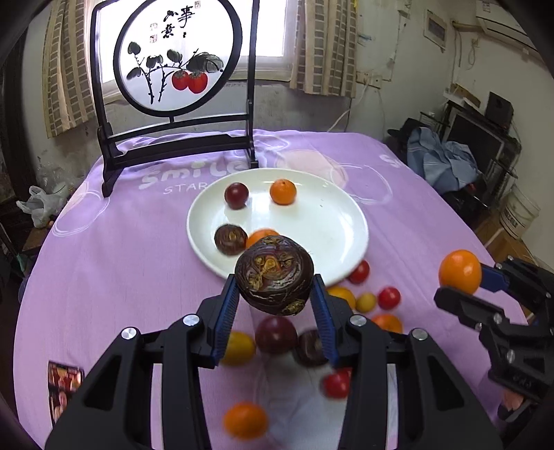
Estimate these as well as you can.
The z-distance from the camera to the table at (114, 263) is 243 mm.
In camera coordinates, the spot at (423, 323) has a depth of 209 mm.
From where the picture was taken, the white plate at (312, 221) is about 333 mm away.
